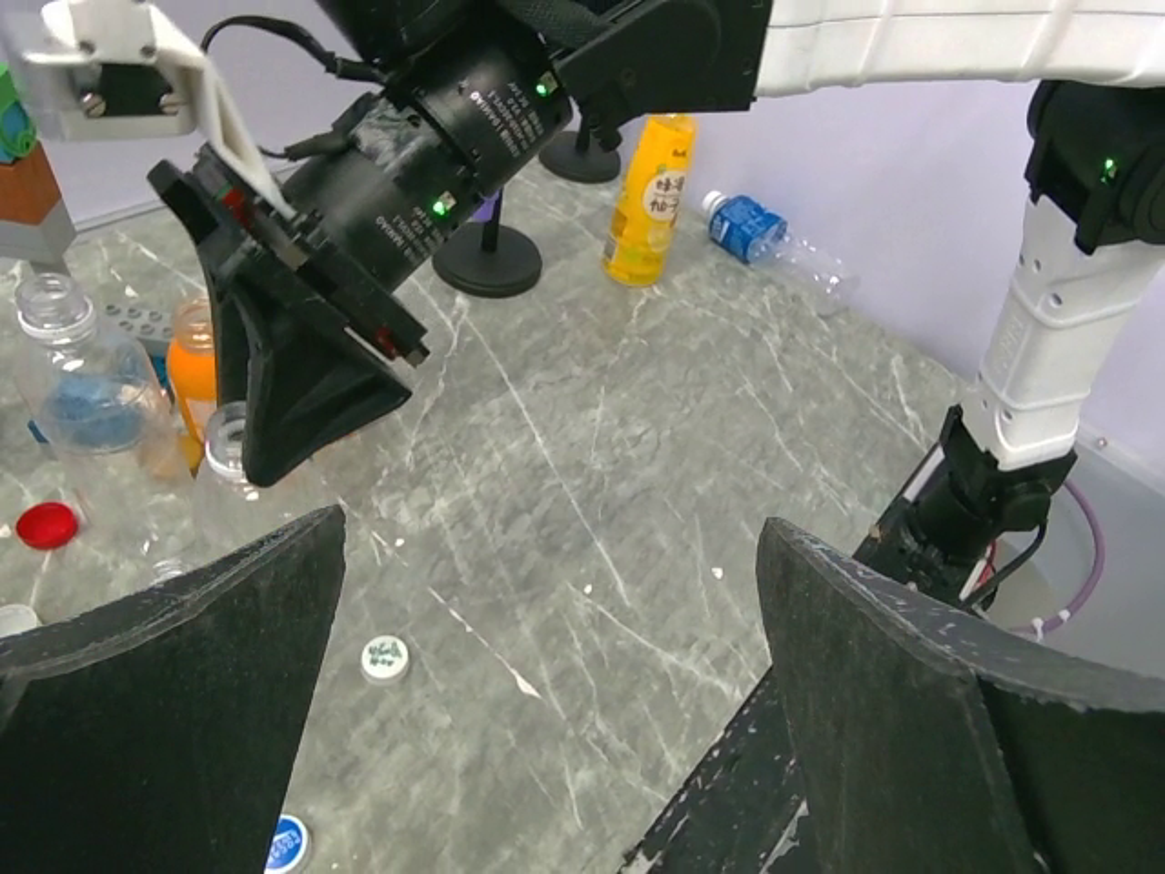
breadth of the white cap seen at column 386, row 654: 3.0cm
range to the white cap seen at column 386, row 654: 45.9cm
